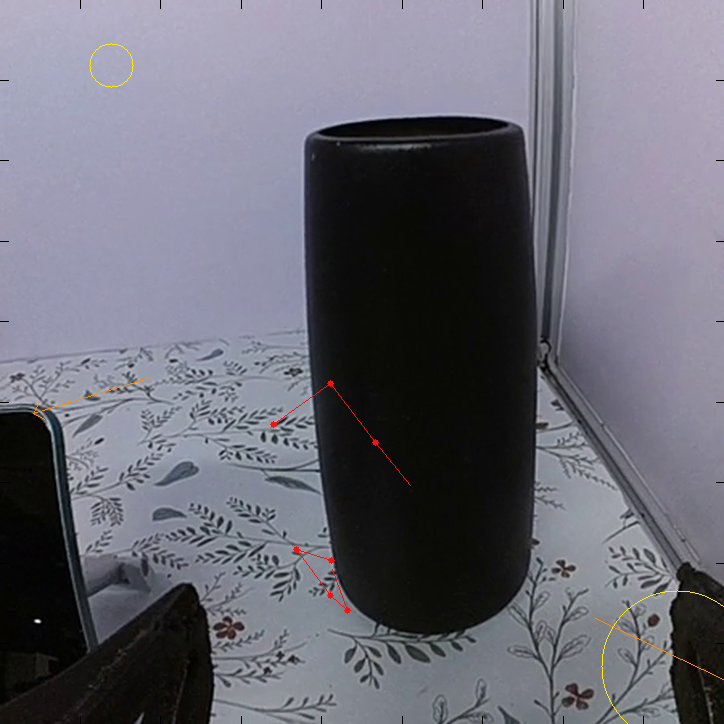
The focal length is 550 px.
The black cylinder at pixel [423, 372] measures 8.1cm across.
